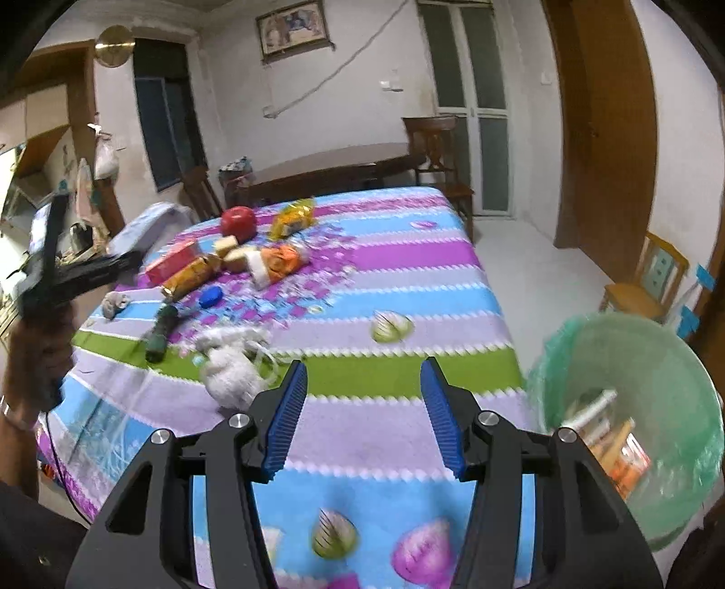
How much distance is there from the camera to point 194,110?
1.739m

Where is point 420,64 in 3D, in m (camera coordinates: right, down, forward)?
(0.440, -1.881, 1.586)

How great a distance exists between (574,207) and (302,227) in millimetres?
1969

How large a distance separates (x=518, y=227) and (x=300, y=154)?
6.465ft

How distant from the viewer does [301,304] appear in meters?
0.308

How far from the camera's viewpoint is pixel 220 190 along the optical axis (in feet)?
7.049

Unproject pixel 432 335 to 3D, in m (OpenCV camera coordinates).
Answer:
(0.059, 0.031, 0.241)

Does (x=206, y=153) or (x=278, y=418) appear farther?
(x=206, y=153)

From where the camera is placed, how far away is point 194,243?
494 mm

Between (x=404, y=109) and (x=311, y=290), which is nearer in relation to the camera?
(x=311, y=290)

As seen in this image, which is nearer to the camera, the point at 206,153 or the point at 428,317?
the point at 428,317

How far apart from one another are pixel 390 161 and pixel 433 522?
1.249 meters

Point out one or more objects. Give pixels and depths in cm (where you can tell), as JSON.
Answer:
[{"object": "dark green tube", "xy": [161, 333], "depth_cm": 27.9}, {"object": "crumpled white tissue", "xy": [231, 367], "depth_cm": 19.3}, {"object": "apple", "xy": [238, 222], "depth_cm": 49.0}, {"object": "blue cap", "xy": [210, 297], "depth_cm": 33.7}, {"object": "red box", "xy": [174, 265], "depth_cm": 46.8}, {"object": "green bag", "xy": [635, 407]}]

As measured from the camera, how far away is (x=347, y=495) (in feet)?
0.453

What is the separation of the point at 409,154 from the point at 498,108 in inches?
55.33

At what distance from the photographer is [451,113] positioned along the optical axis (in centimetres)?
185.8

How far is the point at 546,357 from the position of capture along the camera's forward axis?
0.195 m

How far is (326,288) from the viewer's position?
32.8 centimetres
